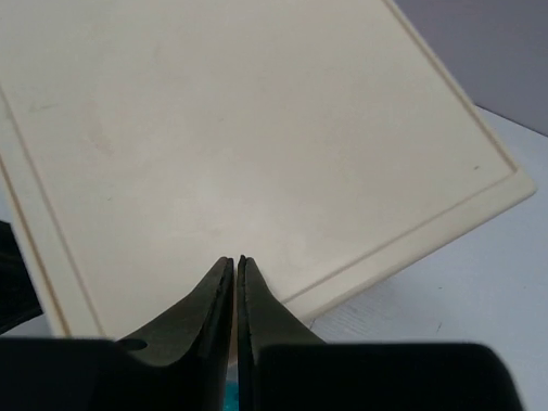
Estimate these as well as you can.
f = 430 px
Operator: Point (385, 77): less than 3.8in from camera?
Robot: no
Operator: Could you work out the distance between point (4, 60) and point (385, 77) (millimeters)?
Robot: They're about 159mm apart.
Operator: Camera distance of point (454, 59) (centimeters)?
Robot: Approximately 38.7cm.
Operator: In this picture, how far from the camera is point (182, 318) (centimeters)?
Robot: The depth is 8.9cm.
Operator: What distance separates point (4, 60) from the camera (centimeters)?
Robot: 17.7cm or so.
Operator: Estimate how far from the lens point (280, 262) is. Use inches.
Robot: 5.9in.
